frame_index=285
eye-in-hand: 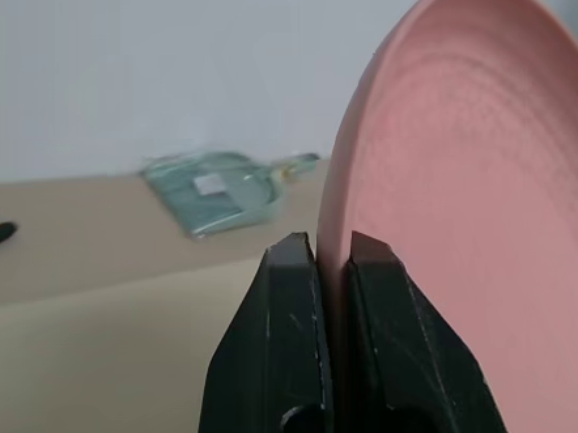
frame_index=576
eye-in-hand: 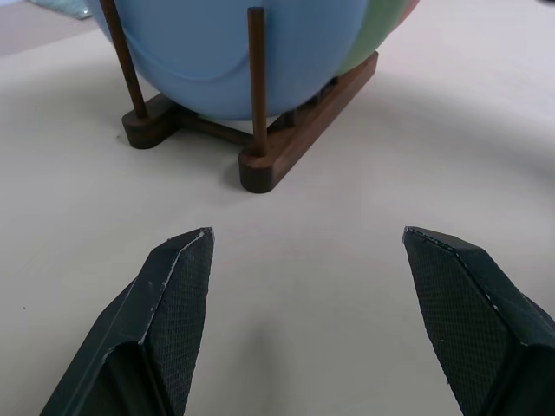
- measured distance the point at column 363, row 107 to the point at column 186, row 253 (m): 0.238
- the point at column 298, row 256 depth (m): 0.165
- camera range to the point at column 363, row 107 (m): 0.279
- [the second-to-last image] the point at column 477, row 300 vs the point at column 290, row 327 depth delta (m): 0.081
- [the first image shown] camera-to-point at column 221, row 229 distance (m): 0.525
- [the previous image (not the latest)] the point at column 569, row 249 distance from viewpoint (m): 0.198
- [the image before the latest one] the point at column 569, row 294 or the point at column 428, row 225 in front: point at column 428, row 225
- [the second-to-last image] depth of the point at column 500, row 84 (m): 0.172
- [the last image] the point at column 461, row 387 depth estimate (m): 0.072
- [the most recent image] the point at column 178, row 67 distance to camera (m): 0.192
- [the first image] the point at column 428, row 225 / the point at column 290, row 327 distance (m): 0.082
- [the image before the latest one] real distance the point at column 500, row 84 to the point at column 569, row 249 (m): 0.072
